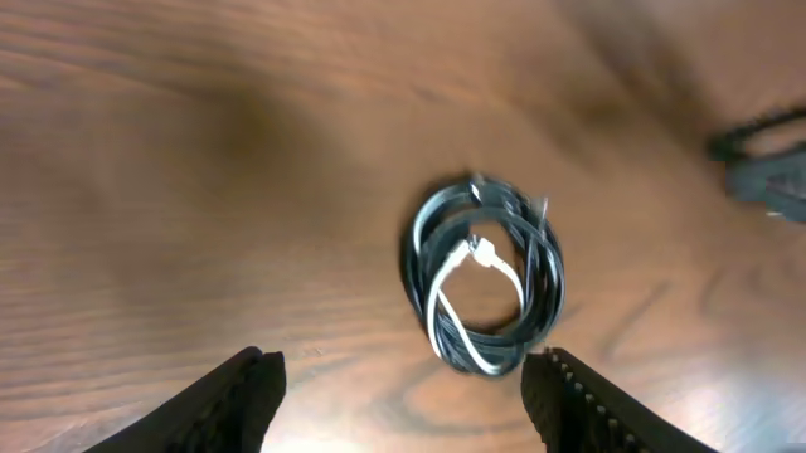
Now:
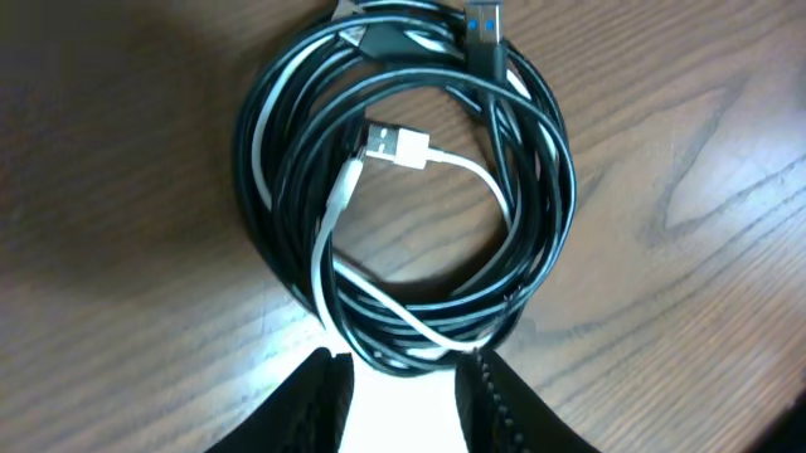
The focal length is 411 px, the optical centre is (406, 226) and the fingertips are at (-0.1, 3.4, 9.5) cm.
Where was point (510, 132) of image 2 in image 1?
[535, 260]
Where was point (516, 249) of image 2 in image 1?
[525, 323]
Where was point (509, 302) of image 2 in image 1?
[517, 348]
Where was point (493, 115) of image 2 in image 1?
[530, 246]
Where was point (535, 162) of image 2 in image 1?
[544, 281]
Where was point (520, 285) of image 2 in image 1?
[523, 341]
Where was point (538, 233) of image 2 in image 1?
[538, 317]
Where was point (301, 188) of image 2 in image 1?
[434, 248]
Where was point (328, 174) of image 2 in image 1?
[448, 248]
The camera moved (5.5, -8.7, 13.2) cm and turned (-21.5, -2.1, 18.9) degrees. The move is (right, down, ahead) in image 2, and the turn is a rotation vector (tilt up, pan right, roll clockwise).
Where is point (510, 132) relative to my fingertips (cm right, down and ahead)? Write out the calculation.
In image 1: (535, 260)
Lens distortion: small
Without the rotation = (535, 260) rotated by (21.5, 2.1, -18.9) degrees = (538, 53)
Shift in y = 53 - 132 = -79 px
Pixels from centre = 53 - 226 = -173 px
Depth = (focal length * move down - pixels from centre * move ahead) / shift = (411 * (-8.7) - (-173) * 13.2) / (-79) = (-3575.7 - (-2283.6)) / (-79) = -1292.1 / (-79) = 16.4 cm
Right of the camera = (x - centre x) * depth / focal length = (510 - 406) * 16.4 / 411 = 4.1 cm
Down from the camera = (y - centre y) * depth / focal length = (132 - 226) * 16.4 / 411 = -3.8 cm
Offset = (right, down, depth) - fingertips = (4.1, -3.8, 16.4) - (-0.1, 3.4, 9.5) = (4.2, -7.2, 6.9) cm
Between the fingers? no
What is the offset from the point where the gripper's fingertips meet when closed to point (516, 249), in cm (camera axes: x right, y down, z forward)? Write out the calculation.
In image 1: (525, 323)
Lens distortion: small
Without the rotation = (525, 323) rotated by (21.5, 2.1, -18.9) degrees = (541, 123)
Shift in y = 123 - 249 = -126 px
Pixels from centre = 123 - 226 = -103 px
Depth = (focal length * move down - pixels from centre * move ahead) / shift = (411 * (-8.7) - (-103) * 13.2) / (-126) = (-3575.7 - (-1359.6)) / (-126) = -2216.1 / (-126) = 17.6 cm
Right of the camera = (x - centre x) * depth / focal length = (516 - 406) * 17.6 / 411 = 4.7 cm
Down from the camera = (y - centre y) * depth / focal length = (249 - 226) * 17.6 / 411 = 1.0 cm
Offset = (right, down, depth) - fingertips = (4.7, 1.0, 17.6) - (-0.1, 3.4, 9.5) = (4.8, -2.4, 8.1) cm
Between the fingers? no
